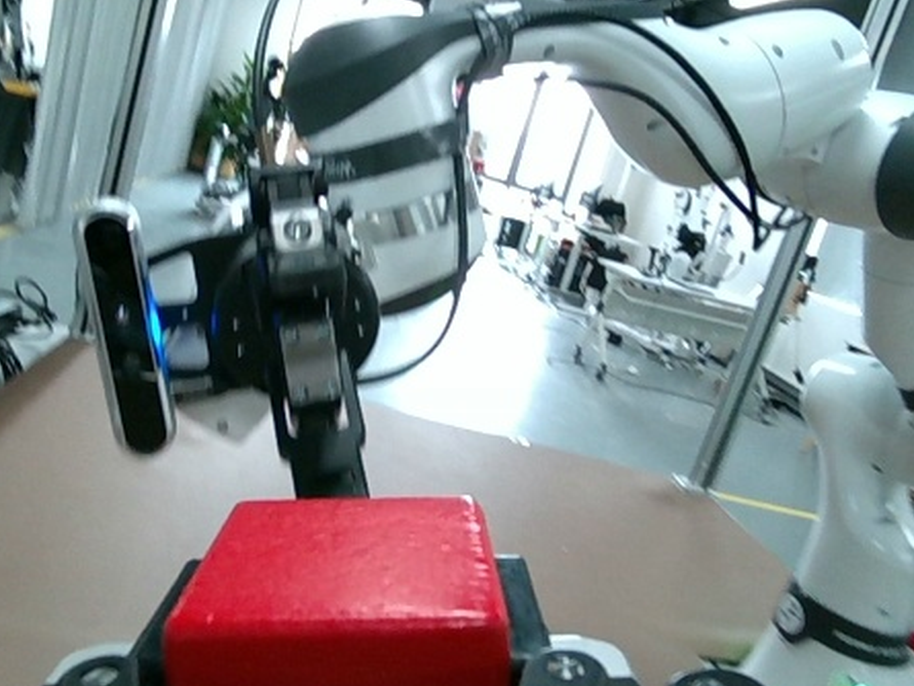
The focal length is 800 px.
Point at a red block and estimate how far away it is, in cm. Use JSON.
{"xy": [339, 629], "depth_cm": 11.9}
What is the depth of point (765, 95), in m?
0.508
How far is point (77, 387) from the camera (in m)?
1.178
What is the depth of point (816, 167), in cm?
56.6
